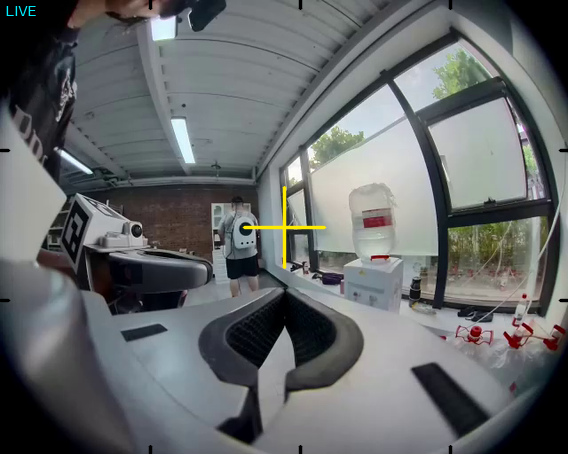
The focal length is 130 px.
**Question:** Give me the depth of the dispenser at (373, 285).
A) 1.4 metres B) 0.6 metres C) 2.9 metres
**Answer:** B

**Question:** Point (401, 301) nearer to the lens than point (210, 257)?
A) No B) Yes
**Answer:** B

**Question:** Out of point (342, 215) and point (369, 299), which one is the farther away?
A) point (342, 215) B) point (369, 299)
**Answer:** A

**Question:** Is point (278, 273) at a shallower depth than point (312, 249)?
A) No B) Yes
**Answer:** A

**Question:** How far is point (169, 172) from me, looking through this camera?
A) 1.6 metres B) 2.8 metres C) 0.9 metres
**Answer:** B

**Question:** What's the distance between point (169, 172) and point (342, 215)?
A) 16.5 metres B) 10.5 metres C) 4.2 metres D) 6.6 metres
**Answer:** C

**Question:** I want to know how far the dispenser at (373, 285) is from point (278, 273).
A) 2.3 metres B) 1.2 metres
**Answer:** A

